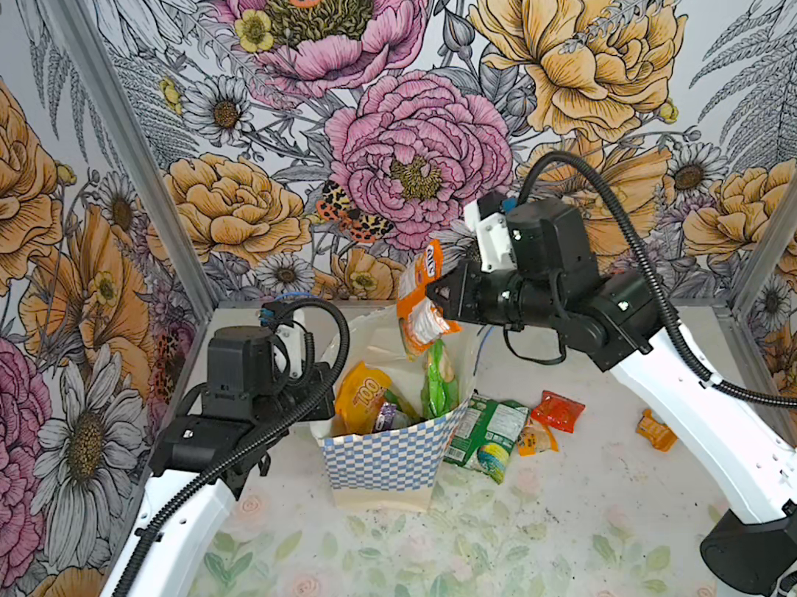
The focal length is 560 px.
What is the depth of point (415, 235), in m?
1.13
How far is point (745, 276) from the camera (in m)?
1.21
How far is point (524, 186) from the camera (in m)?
0.58
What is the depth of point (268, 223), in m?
1.10
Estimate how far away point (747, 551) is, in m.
0.49
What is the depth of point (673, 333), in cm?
46.5
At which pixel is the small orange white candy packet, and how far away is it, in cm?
(536, 437), 99.1 cm
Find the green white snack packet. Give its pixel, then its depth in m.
(484, 434), 0.985 m
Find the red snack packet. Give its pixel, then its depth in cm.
(559, 412), 101.2 cm
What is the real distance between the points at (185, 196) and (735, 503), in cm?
102.9
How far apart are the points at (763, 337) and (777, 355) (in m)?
0.06
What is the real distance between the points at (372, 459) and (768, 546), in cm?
46.2
